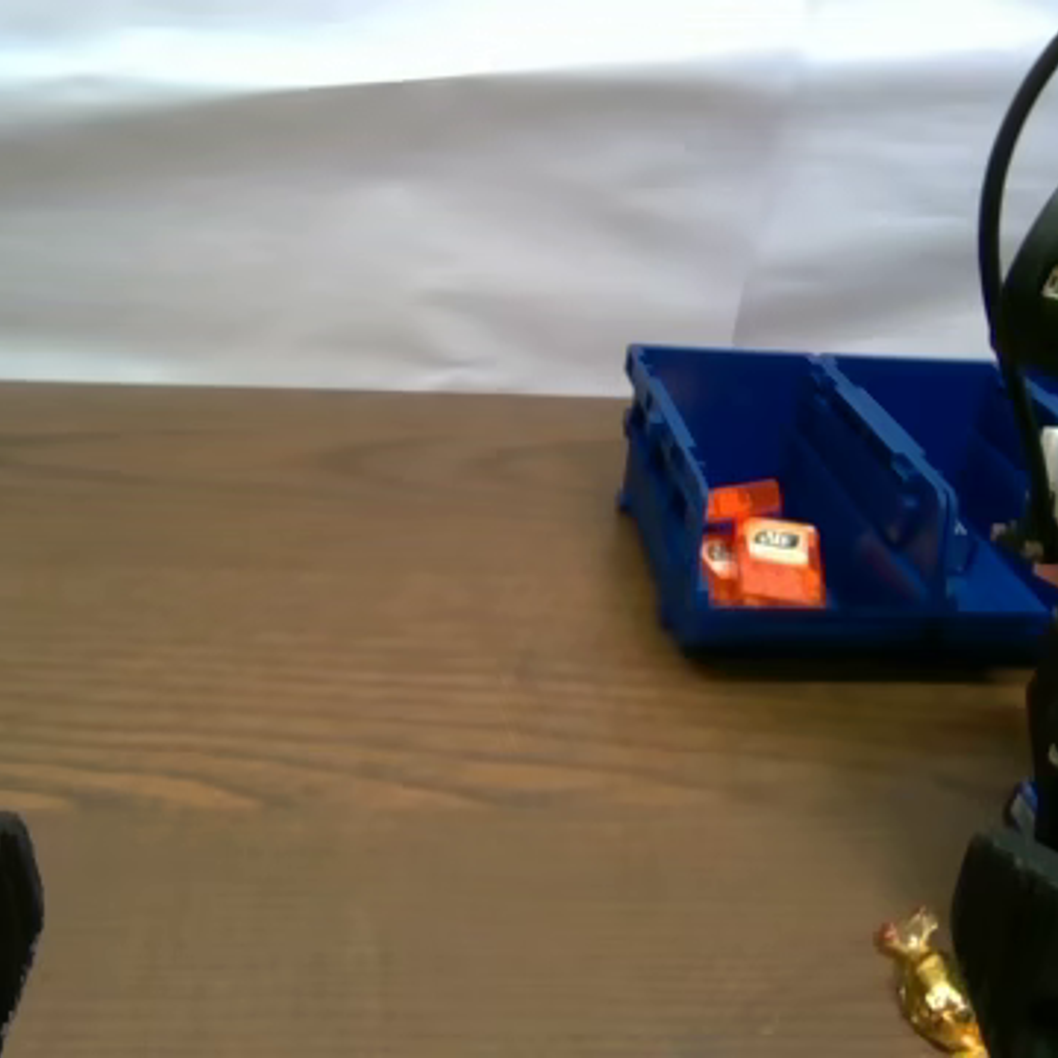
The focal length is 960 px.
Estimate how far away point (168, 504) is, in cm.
48.8
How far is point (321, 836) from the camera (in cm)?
31.2
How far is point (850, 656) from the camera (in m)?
0.408
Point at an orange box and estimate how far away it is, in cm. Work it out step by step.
Location: (780, 553)
Edge pixels: (739, 562), (821, 562)
Span in pixels = 821 − 739 = 82 px
Actual span ≈ 3.5 cm
Depth = focal length × actual span ÷ span in pixels = 960 × 3.5 ÷ 82 = 41.0 cm
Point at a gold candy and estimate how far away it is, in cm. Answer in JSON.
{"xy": [938, 1012], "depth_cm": 26.6}
